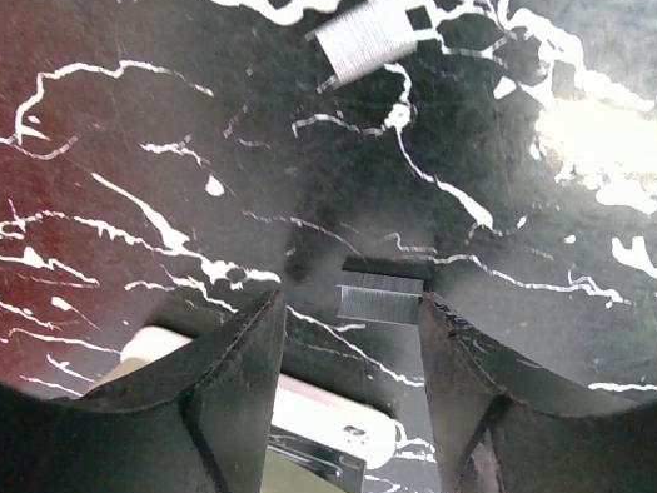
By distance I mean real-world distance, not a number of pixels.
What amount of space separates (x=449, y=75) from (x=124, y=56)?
0.272 feet

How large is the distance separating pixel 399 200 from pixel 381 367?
0.067 meters

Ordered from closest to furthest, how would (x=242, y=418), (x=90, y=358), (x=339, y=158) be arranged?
(x=242, y=418)
(x=339, y=158)
(x=90, y=358)

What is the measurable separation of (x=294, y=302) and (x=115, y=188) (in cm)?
6.6

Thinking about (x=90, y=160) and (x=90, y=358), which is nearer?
(x=90, y=160)

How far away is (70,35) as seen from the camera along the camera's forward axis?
0.127 m

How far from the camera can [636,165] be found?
0.371 ft

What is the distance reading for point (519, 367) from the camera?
0.085 metres

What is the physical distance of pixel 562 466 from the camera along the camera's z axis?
0.171 feet

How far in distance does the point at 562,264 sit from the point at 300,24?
3.69 inches

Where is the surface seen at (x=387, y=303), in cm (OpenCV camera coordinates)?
(1.8, 1.8, 15.1)

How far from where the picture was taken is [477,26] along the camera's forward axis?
104mm

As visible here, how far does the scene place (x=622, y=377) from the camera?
150 mm

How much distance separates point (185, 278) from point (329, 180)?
0.065m

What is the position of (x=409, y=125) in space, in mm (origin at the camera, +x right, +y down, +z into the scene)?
(20, -30, 120)

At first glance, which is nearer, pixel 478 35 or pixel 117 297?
pixel 478 35

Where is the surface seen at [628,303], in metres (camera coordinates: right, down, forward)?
(0.086, 0.016, 0.135)

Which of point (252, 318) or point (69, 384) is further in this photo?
point (69, 384)

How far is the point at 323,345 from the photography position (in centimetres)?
17.1

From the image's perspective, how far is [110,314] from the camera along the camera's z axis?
18.7 cm

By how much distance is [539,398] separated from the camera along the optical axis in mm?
66

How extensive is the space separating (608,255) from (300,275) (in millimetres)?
89

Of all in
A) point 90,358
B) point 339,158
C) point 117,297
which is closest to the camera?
point 339,158
